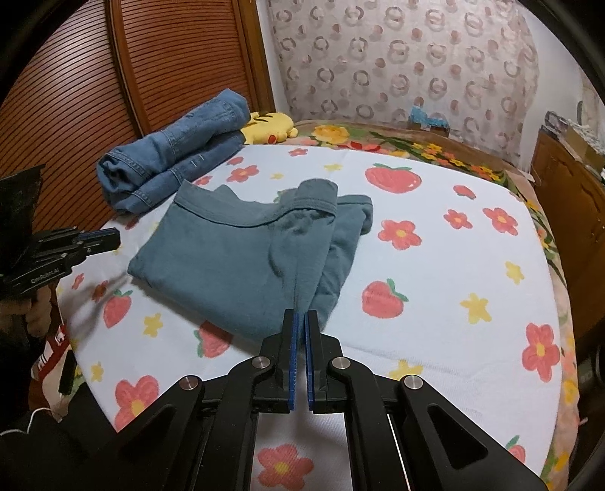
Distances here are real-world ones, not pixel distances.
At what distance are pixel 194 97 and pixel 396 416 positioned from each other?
1.12 m

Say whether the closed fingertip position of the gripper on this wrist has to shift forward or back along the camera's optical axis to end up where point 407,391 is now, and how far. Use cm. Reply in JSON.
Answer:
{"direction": "back", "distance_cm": 6.8}

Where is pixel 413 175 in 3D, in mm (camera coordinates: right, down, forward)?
(144, -106, 270)

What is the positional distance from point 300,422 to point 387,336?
0.08 m

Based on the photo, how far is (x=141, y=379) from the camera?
131mm

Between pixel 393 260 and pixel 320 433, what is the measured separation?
138 millimetres

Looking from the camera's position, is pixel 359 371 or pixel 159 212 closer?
pixel 359 371

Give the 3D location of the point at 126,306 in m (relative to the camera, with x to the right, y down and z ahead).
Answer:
(-0.168, 0.047, 0.180)

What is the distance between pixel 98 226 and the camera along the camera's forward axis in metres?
0.60

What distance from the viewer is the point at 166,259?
18.6 cm

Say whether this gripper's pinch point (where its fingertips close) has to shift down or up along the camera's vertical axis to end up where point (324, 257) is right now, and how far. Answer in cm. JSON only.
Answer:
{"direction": "up", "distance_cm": 3.7}

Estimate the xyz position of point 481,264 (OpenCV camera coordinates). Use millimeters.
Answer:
(157, 6, 164)

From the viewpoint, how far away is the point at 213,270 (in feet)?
0.56

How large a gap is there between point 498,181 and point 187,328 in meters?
1.15

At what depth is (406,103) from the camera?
139.8cm

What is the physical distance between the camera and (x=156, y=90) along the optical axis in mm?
601

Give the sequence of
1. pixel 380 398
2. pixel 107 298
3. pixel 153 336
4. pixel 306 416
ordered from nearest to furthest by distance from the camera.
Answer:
pixel 380 398 → pixel 306 416 → pixel 153 336 → pixel 107 298

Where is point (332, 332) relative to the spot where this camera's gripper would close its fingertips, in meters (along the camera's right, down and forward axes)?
(0.019, 0.012, 0.020)

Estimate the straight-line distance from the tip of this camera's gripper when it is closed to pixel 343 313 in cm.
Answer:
4.0

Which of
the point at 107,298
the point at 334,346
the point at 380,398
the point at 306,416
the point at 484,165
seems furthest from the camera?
the point at 484,165

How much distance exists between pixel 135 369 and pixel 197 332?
0.211 feet

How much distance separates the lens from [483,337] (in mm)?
123

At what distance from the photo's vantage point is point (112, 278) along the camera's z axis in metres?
0.21

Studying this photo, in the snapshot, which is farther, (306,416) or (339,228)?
(339,228)

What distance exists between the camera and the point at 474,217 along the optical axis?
0.673ft

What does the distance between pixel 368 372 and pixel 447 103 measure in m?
1.95

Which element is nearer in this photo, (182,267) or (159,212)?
(182,267)
